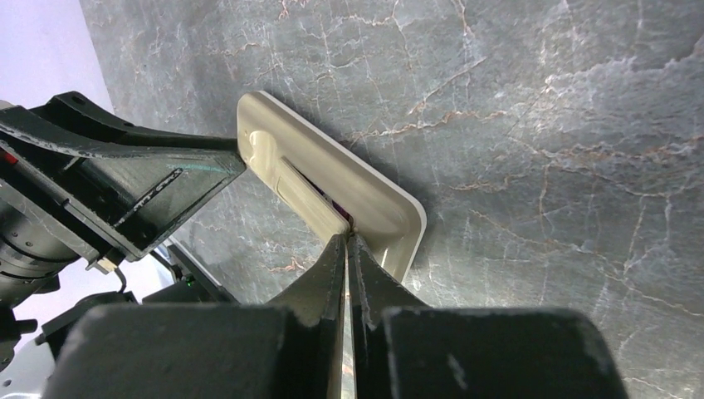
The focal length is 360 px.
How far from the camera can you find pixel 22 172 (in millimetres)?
189

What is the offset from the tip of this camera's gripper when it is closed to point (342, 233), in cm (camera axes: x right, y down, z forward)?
(-0.2, -0.3, 0.0)

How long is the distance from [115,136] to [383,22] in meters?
0.180

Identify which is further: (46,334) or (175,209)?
(46,334)

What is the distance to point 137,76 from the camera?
0.378 meters

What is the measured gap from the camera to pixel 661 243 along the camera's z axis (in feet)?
0.312

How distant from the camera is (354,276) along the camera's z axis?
0.099 m

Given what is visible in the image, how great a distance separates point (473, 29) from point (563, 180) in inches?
2.15

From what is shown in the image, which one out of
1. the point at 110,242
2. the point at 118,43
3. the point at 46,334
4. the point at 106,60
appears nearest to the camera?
the point at 110,242

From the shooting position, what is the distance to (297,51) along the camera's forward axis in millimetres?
177

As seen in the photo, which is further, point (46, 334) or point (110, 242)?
point (46, 334)

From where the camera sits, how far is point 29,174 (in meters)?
0.187

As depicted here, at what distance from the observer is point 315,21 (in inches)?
6.36

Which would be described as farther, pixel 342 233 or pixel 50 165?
pixel 50 165

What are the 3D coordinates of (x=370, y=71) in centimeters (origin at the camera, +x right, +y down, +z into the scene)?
(0.8, -5.3, 14.8)

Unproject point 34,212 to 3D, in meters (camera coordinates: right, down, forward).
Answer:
(-0.169, 0.006, 0.190)

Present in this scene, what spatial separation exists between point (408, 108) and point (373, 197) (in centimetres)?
3.8

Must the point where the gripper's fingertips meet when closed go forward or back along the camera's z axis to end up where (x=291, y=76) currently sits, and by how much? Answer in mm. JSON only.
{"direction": "forward", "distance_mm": 38}

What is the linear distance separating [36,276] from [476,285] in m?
0.267

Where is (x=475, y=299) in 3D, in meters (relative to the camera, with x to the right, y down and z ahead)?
(0.052, 0.041, 0.147)

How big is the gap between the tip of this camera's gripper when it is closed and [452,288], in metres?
0.050

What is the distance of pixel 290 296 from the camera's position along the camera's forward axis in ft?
0.276

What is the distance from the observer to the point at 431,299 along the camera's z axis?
16.6 cm

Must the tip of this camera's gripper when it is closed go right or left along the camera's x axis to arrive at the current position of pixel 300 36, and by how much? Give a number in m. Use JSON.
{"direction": "left", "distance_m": 0.023}

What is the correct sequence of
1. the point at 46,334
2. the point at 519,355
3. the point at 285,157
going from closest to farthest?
the point at 519,355, the point at 285,157, the point at 46,334

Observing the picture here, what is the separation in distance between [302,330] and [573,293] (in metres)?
0.110

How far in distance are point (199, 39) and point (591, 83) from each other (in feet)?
0.797
